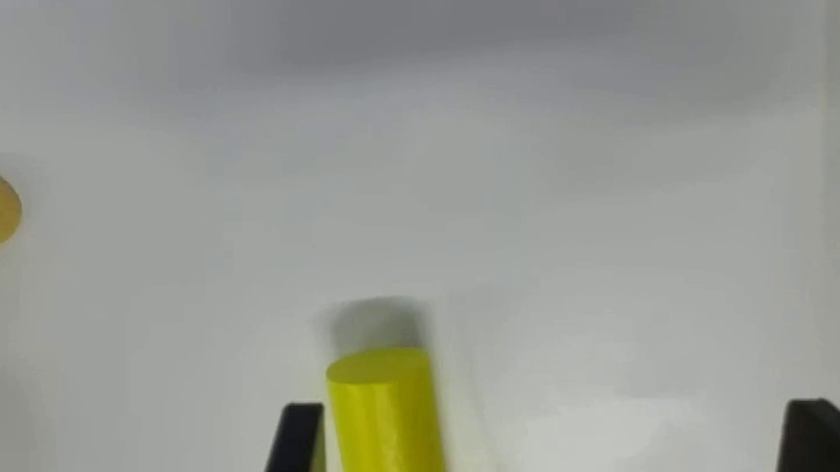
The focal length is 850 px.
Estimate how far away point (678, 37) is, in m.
0.22
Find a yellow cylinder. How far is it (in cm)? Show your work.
Location: (383, 402)
Edge pixels: (344, 468), (442, 454)
Size in pixels = sqrt((442 - 344)**2 + (468 - 454)**2) = 99 px
Real size ~ 2.7 cm
Distance from the camera = focal length * real size / size in pixels = 850 * 2.7 / 99 = 23.2 cm
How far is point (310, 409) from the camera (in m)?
0.15
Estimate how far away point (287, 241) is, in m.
0.24
